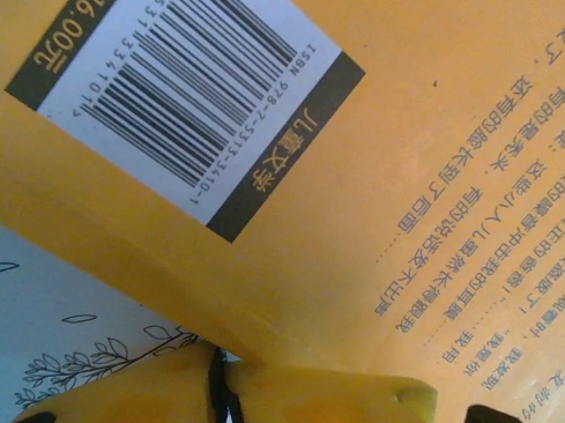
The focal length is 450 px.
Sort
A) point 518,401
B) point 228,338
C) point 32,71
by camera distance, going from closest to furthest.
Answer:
point 32,71, point 228,338, point 518,401

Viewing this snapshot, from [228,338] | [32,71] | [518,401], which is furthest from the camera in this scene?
[518,401]

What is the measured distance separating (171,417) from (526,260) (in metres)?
0.077

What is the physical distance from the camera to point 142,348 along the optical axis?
3.45 inches

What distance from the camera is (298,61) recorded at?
0.069m

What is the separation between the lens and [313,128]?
0.073 m

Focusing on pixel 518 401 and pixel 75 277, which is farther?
pixel 518 401

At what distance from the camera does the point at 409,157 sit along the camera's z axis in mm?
82

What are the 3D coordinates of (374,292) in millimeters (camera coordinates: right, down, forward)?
(18, 16, 88)

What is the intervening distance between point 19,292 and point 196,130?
44 millimetres

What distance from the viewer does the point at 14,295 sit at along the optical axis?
77 millimetres

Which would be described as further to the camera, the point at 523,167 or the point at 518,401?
the point at 518,401

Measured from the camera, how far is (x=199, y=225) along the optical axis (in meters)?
0.072

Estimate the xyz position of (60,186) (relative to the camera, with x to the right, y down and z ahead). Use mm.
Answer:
(-35, -4, 70)

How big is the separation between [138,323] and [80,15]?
2.17 inches

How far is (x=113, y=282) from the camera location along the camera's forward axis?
2.92 inches

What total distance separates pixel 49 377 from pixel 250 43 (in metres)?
0.071

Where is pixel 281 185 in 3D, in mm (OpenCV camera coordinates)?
(0, -4, 75)

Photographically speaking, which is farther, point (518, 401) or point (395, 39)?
point (518, 401)

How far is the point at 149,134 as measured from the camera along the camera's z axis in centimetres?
6.8

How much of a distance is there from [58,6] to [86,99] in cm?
1.4

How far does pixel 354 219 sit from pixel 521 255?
0.134 feet

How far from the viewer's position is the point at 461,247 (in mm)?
91
